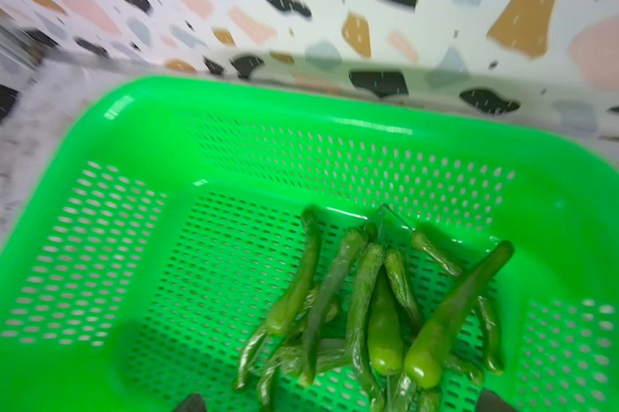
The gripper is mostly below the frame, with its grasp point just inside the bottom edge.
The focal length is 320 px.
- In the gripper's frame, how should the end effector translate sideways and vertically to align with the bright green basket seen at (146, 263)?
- left: 0.180 meters / down: 0.070 meters
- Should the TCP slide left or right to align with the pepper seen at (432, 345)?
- right
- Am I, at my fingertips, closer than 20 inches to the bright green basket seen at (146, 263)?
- yes
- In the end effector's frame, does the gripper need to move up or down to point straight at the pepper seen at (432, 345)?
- down
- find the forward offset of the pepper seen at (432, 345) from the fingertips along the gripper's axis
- 0.076 meters
